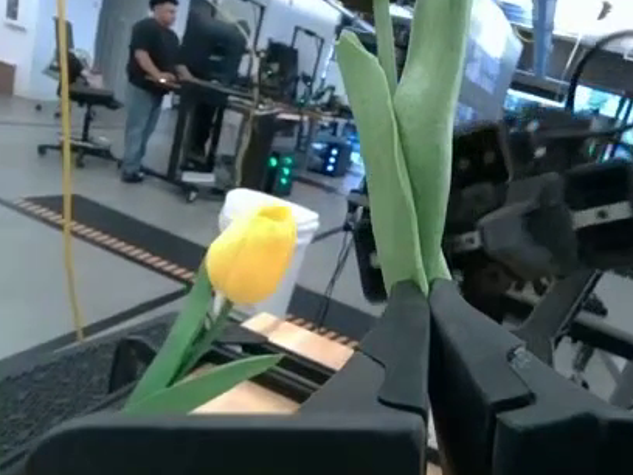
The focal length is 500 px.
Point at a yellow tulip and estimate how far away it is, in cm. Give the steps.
Pixel: (250, 255)
Edge pixels: (218, 291), (292, 218)
Apparent size = sqrt((292 - 218)**2 + (291 - 218)**2) = 104 px
Actual size ~ 4.4 cm
Distance from the camera = focal length * actual size / apparent size = 500 * 4.4 / 104 = 21.2 cm
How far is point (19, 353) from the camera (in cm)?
182.9
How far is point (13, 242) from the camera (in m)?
2.58
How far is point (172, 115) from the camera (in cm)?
438.0
